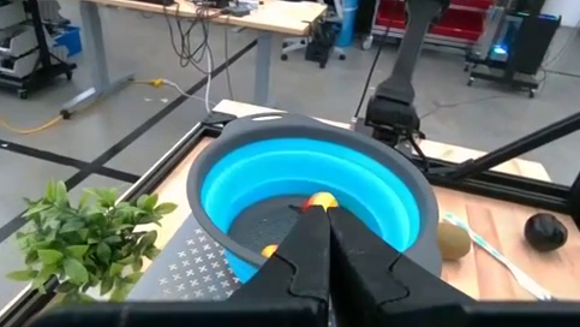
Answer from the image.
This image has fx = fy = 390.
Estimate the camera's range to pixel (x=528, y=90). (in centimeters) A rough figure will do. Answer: 367 centimeters.
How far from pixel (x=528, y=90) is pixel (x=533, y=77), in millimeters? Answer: 128 millimeters.
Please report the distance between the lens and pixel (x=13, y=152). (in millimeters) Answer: 2177 millimeters.
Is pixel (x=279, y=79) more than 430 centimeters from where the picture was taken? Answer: No.
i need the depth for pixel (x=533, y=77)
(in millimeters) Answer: 3642 millimeters.
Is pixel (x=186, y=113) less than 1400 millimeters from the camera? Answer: No.
